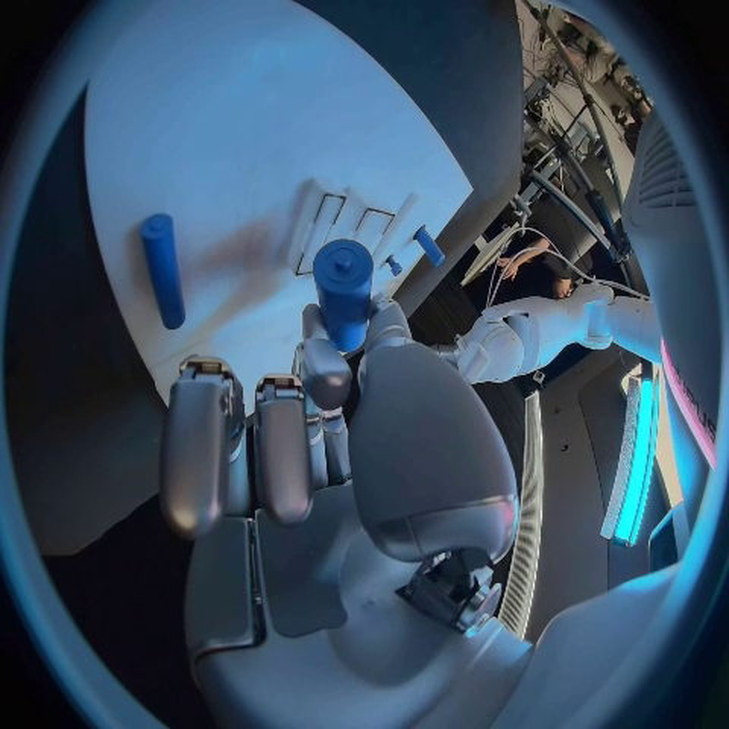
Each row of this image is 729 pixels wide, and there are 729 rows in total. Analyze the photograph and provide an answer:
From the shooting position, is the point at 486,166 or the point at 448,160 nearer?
the point at 448,160

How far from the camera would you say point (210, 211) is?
0.073 meters

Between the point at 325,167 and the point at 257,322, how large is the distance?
119 mm

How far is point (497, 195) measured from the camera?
0.343 metres

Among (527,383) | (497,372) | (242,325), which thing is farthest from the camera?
(527,383)

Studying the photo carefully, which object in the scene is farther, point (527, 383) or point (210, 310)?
point (527, 383)

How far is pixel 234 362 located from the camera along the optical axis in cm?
18.6

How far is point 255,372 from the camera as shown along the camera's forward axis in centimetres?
23.8

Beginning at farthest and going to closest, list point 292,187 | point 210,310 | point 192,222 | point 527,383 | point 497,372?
point 527,383
point 497,372
point 210,310
point 292,187
point 192,222

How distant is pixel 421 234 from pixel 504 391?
2504mm

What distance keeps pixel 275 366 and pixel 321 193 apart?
20.6cm

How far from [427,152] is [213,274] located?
185 millimetres

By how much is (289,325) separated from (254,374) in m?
0.075

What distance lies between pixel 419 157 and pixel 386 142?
1.89 inches

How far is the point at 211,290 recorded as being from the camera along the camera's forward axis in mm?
107

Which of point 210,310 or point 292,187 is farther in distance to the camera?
point 210,310

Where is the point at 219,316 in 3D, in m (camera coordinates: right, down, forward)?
(-0.103, -0.028, 0.129)

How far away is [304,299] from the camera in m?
0.197

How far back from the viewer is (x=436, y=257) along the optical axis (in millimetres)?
223

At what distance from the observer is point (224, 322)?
13.7 centimetres

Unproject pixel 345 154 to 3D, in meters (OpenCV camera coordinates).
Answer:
(-0.008, -0.103, 0.100)

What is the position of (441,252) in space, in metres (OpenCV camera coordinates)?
(0.100, -0.108, 0.224)

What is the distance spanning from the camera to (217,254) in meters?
0.093
